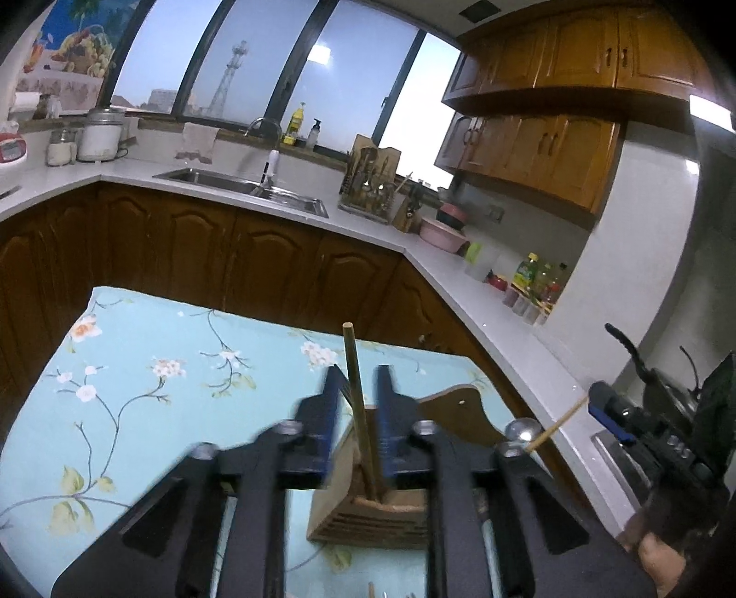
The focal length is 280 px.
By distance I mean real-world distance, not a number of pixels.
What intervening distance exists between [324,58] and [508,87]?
97.3 centimetres

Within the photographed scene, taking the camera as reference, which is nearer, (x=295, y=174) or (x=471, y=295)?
(x=471, y=295)

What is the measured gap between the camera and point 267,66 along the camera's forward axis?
1.103m

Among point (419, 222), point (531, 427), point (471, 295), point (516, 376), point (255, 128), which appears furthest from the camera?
point (419, 222)

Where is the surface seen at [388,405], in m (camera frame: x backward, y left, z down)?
(-0.090, -0.011, 0.035)

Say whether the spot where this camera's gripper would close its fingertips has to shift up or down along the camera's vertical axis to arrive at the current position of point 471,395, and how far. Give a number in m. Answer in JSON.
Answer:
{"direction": "down", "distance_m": 0.034}

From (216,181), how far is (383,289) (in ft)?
3.207

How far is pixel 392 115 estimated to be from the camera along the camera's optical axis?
4.420 ft

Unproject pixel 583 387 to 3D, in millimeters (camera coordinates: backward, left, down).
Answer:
(-582, -644, 239)

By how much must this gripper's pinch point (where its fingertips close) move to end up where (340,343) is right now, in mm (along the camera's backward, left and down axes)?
(-362, 25, 38)

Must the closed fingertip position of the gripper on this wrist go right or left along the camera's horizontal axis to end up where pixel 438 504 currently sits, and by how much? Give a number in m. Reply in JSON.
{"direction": "right", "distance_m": 0.018}

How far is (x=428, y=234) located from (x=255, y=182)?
3.208 ft

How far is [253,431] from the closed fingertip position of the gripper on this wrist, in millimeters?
220

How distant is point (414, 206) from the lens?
1.531 metres

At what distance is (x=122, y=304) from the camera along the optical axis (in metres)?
0.342

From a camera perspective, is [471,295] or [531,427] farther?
[471,295]

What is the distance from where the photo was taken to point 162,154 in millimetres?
1179

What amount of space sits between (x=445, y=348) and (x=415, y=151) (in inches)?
48.42

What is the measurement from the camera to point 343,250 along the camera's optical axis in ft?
3.711

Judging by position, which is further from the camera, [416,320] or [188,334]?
[416,320]

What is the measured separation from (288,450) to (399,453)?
0.031m

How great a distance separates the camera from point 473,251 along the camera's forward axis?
114.3 cm

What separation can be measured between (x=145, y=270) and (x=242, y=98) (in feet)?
3.407

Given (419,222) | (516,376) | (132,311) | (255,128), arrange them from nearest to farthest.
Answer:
(132,311)
(516,376)
(255,128)
(419,222)

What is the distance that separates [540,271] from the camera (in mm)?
1030

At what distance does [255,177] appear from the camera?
1.364m

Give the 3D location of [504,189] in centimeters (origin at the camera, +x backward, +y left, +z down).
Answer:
(-117.8, -73.5, -55.5)
